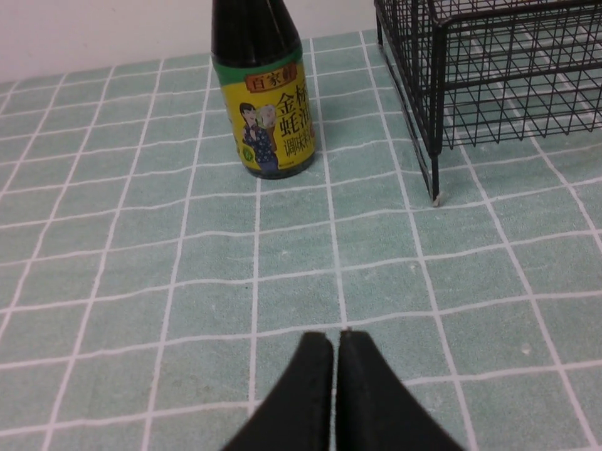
1. Okay, how far behind the spot at pixel (273, 237) does the spot at pixel (329, 50) sit, in millimetres?
187 millimeters
2. Okay, how far behind the spot at pixel (510, 354) does the spot at pixel (63, 208) sit, in millimetres?
135 millimeters
3. Okay, how far behind the spot at pixel (251, 364) does the spot at pixel (456, 180) sit, in millimetres?
88 millimeters
4. Camera-to-spot at pixel (407, 228) range, in millimetres?
334 millimeters
5. What distance is there between the spot at pixel (510, 354) and the spot at pixel (456, 180), in millimetres?
137 millimeters
6. Say how far the spot at pixel (407, 228) is from the spot at pixel (63, 208). Use millimetres.
233 millimeters
7. how far away is the spot at pixel (329, 50) from the spot at pixel (251, 364)
Use millimetres.
349 millimeters
